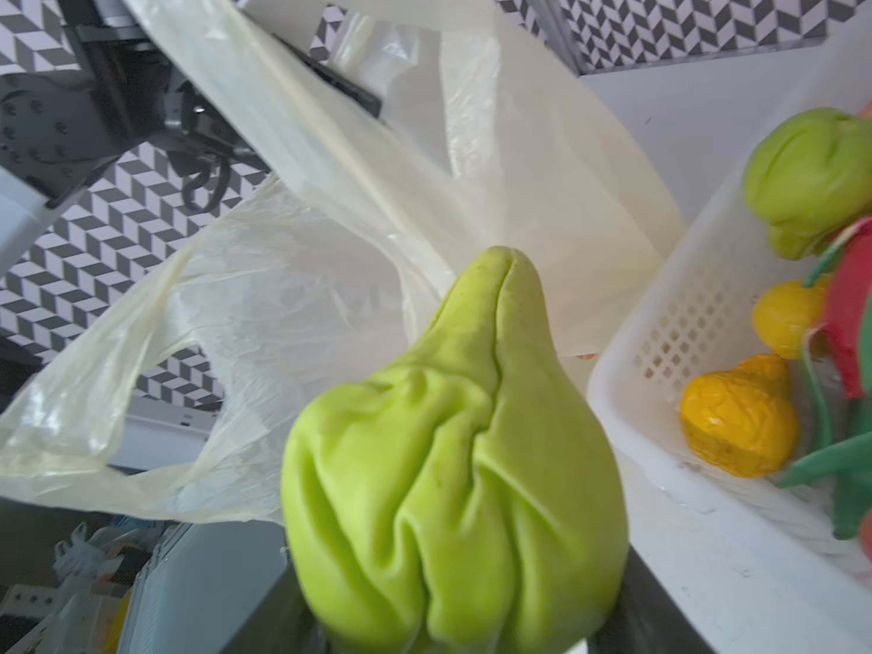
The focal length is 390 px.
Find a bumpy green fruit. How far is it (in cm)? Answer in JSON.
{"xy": [459, 468], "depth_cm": 6.2}
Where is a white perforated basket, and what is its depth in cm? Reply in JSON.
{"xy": [703, 290], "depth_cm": 27.5}
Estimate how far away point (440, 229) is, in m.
0.155
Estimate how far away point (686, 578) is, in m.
0.265
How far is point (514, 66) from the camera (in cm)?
16.0
